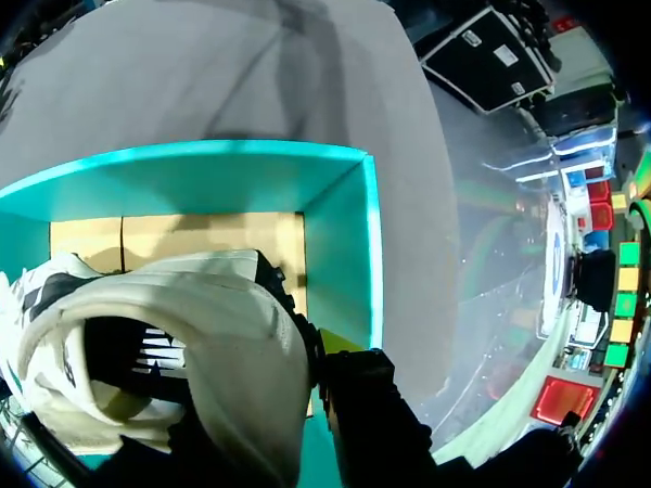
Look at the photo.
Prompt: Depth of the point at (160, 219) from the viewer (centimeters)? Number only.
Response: 19.9

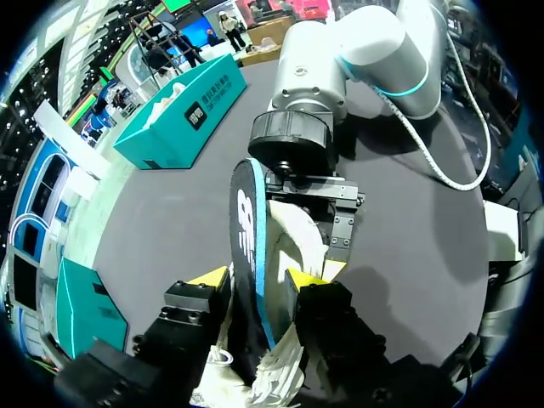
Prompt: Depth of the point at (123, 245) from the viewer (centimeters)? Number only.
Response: 35.5

